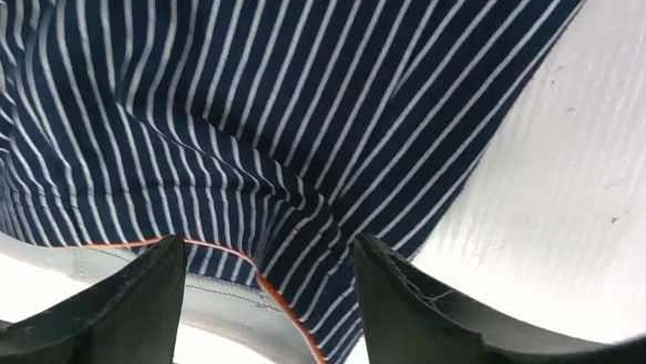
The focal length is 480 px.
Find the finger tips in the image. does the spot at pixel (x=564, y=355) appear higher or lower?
lower
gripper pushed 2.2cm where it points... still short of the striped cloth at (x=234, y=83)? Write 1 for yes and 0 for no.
1
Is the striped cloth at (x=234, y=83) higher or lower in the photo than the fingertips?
higher
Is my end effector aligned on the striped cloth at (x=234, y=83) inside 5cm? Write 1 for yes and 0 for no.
1
